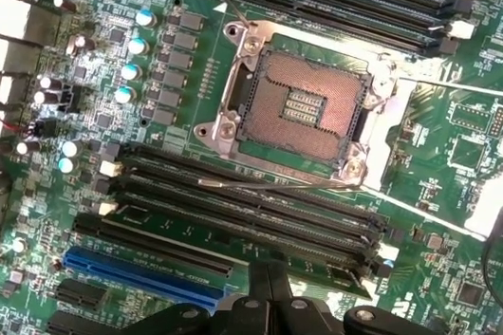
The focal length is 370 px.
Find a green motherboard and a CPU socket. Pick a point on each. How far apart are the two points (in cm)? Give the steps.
Green motherboard: at (451, 144), depth ≈ 19.9 cm
CPU socket: at (326, 114), depth ≈ 19.9 cm
Gap in the image plane ≈ 6.9 cm
Depth gap = 19.9 - 19.9 = 0.0 cm
Total distance = √(gap in the image plane² + depth gap²) = √(6.9² + 0.0²) = 6.9 cm
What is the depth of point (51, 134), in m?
0.204
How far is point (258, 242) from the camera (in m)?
0.204
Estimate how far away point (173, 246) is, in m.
0.201
